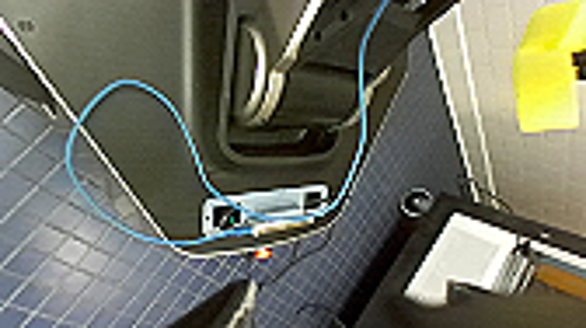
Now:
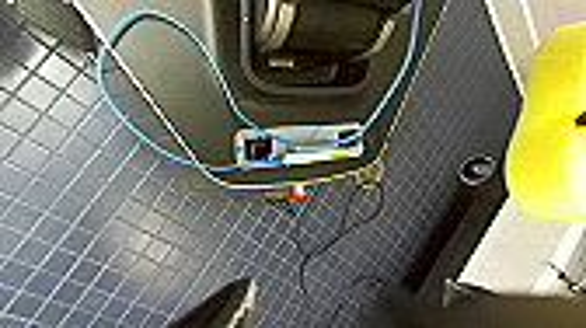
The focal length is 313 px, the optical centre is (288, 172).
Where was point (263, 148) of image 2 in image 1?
[231, 215]
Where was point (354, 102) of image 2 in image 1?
[322, 166]
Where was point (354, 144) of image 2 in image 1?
[318, 205]
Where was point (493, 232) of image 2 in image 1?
[427, 264]
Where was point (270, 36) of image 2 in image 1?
[251, 119]
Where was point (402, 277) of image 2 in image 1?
[345, 301]
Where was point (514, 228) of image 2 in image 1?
[445, 262]
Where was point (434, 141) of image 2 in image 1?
[382, 174]
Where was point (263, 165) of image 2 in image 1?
[231, 235]
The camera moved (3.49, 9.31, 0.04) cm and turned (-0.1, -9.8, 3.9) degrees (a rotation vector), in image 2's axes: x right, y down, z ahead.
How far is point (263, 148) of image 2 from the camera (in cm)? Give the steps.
Match in image 1: (231, 215)
Lens distortion: small
With the camera's turn undone = (231, 215) rotated by (0.1, 9.8, -3.9) degrees = (288, 216)
Parallax in y = 216 - 148 = 68 px
Pixels from centre = 216 - 172 = 44 px
Depth = (focal length · move down - pixels from centre · move ahead) / parallax = (313 · 9.31 - 44 · 0.04) / 68 = (2914.03 - 1.76) / 68 = 2912.27 / 68 = 42.8 cm
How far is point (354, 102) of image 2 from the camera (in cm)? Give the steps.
Match in image 1: (322, 166)
Lens distortion: small
With the camera's turn undone = (322, 166) rotated by (0.1, 9.8, -3.9) degrees = (377, 161)
Parallax in y = 161 - 102 = 59 px
Pixels from centre = 161 - 172 = -11 px
Depth = (focal length · move down - pixels from centre · move ahead) / parallax = (313 · 9.31 - (-11) · 0.04) / 59 = (2914.03 - (-0.44)) / 59 = 2914.47 / 59 = 49.4 cm
